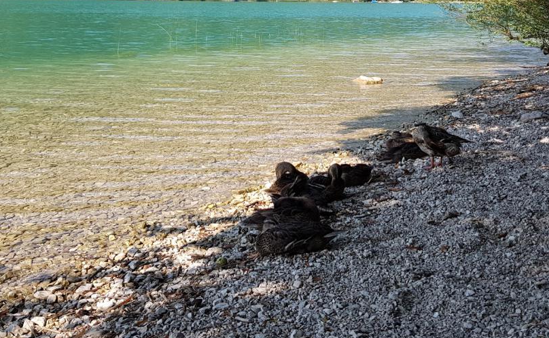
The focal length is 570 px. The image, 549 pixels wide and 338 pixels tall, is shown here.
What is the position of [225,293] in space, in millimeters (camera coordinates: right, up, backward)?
(-446, -1127, -5267)

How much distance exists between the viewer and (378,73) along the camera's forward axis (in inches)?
953

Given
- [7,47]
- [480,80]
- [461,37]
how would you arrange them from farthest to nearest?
[461,37] → [7,47] → [480,80]

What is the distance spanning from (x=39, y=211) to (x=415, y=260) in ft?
18.9

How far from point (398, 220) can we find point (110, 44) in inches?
1457

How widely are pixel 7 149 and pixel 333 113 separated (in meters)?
8.06

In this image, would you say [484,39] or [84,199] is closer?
[84,199]

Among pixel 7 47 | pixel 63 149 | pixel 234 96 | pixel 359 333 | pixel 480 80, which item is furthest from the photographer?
pixel 7 47

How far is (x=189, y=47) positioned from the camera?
37.1 metres

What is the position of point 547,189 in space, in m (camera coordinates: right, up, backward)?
(3.18, -0.24, -6.58)

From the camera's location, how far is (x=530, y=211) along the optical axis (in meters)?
5.99

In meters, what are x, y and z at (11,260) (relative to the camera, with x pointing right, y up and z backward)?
(-3.14, -1.08, -6.95)

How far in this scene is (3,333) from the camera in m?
5.16

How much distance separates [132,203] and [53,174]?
7.75ft

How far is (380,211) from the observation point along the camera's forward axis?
6.93 metres

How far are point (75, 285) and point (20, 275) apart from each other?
843 millimetres

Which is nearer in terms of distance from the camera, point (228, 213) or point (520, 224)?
point (520, 224)

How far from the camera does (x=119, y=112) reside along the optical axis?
15.9m

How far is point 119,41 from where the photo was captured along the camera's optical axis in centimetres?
4190

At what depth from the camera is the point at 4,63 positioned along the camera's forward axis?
2839cm

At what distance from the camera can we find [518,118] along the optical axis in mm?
10990

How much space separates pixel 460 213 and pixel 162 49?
31968 mm

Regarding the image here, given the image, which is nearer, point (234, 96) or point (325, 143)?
point (325, 143)
